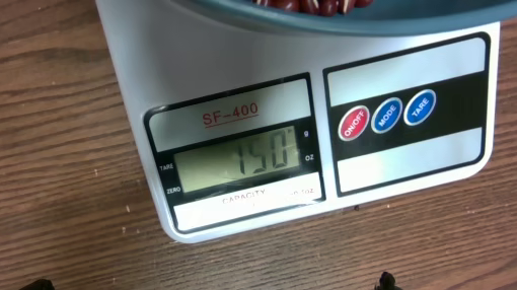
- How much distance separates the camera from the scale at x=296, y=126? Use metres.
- 0.137 m
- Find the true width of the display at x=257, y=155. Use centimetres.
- 1.7 cm
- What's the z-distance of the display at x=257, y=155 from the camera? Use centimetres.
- 14.0 cm
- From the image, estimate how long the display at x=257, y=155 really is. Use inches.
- 2.0 in
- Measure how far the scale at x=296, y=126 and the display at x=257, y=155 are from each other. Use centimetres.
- 2.0 cm
